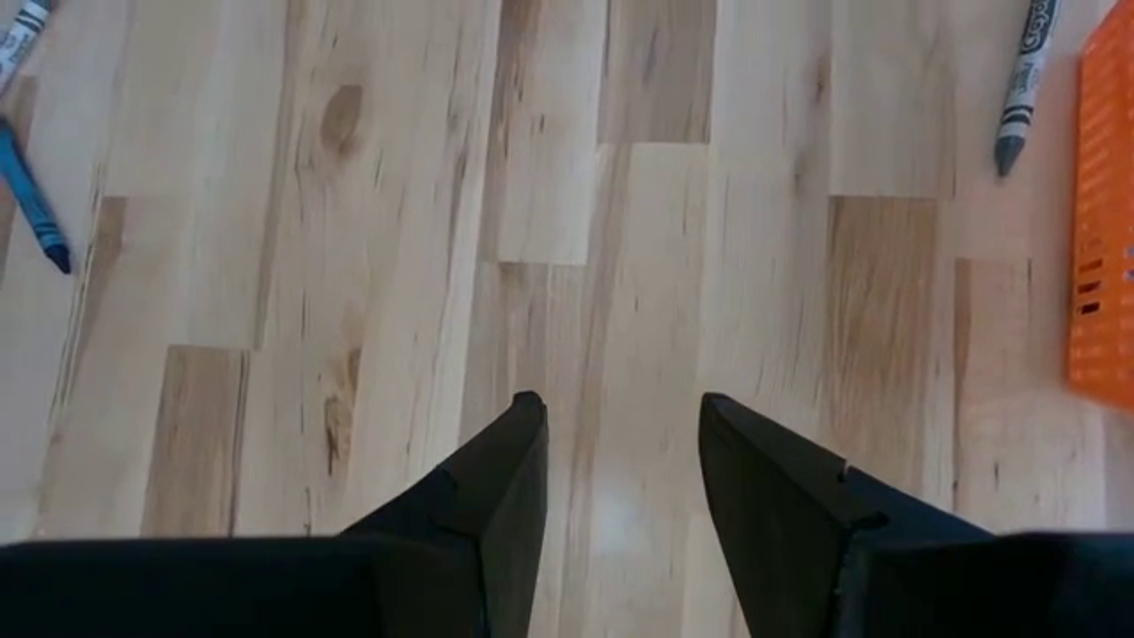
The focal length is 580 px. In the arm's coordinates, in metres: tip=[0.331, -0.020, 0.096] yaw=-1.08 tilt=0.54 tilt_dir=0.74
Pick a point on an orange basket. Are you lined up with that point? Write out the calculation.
Orange basket: pixel (1101, 344)
Spot straight below the gripper: (649, 413)
Gap right in the image ≈ 0.141 m
Gap up in the image ≈ 0.021 m
Image right, in the arm's axes = (cos(yaw), sin(yaw)) = (cos(-1.08), sin(-1.08)) = (0.471, -0.882)
Image up, in the arm's axes = (-sin(yaw), cos(yaw)) = (0.882, 0.471)
Move = gap right × image right + gap up × image up = 0.141 × (0.471, -0.882) + 0.021 × (0.882, 0.471) = (0.085, -0.114) m
New position = tip + move = (0.331, -0.020) + (0.085, -0.114) = (0.416, -0.134) m
Length of the move = √(0.085² + (-0.114)²) = 0.142 m
Lined up (within 0.02 m)? 0.142 ≥ 0.02, so no
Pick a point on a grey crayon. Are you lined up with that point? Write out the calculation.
Grey crayon: pixel (1017, 116)
Spot straight below the gripper: (649, 413)
Gap right in the image ≈ 0.133 m
Gap up in the image ≈ 0.104 m
Image right, in the arm's axes = (cos(yaw), sin(yaw)) = (cos(-1.08), sin(-1.08)) = (0.471, -0.882)
Image up, in the arm's axes = (-sin(yaw), cos(yaw)) = (0.882, 0.471)
Move = gap right × image right + gap up × image up = 0.133 × (0.471, -0.882) + 0.104 × (0.882, 0.471) = (0.154, -0.068) m
New position = tip + move = (0.331, -0.020) + (0.154, -0.068) = (0.485, -0.088) m
Length of the move = √(0.154² + (-0.068)²) = 0.168 m
Lined up (within 0.02 m)? 0.168 ≥ 0.02, so no
